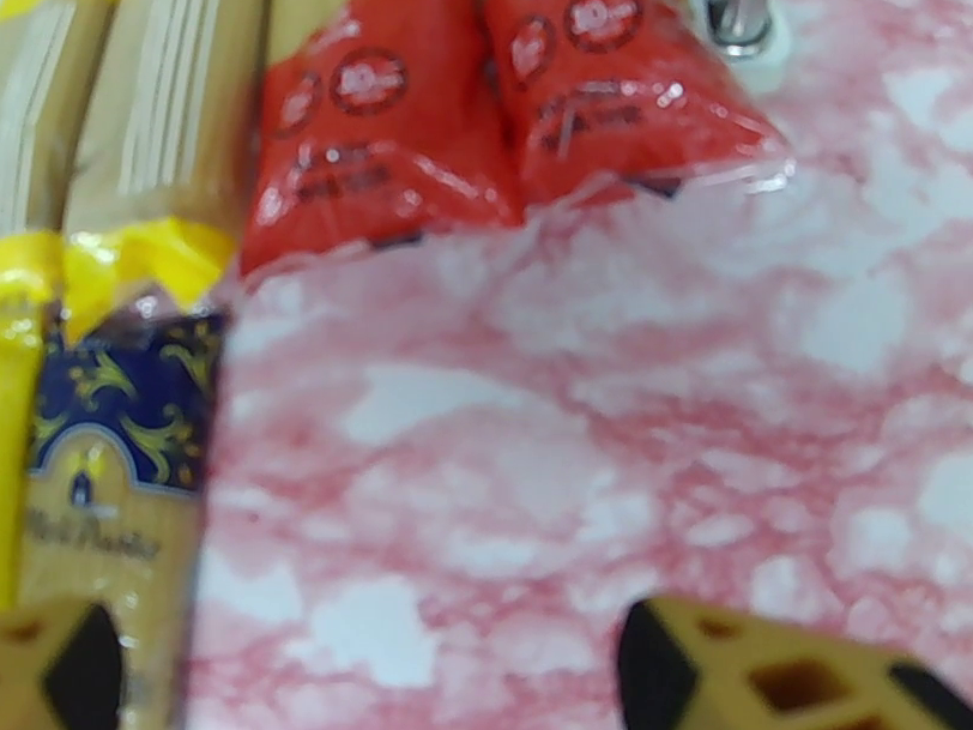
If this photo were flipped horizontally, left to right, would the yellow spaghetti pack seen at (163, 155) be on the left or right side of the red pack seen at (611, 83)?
right

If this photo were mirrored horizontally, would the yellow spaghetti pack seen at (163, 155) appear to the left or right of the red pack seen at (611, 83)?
right

